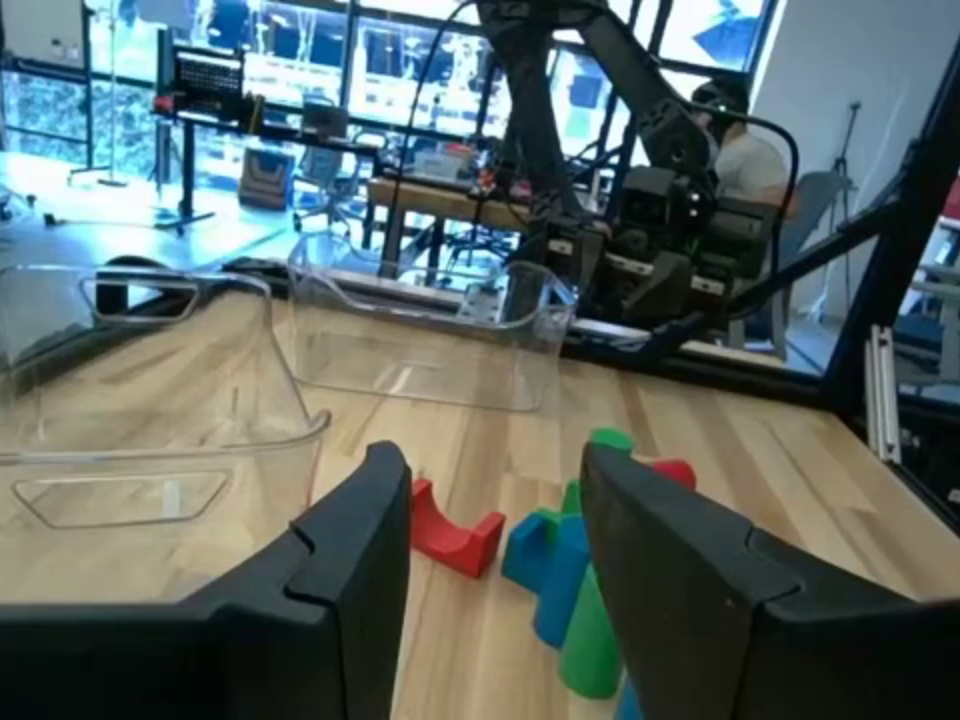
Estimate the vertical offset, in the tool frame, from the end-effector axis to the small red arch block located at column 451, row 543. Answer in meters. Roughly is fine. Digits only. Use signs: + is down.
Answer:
0.17
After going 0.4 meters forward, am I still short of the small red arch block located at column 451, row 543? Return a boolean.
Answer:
False
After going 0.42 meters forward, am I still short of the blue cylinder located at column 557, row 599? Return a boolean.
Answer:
False
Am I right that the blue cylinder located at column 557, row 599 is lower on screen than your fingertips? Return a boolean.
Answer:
True
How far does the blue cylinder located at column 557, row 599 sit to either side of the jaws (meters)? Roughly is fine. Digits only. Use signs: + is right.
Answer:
0.05
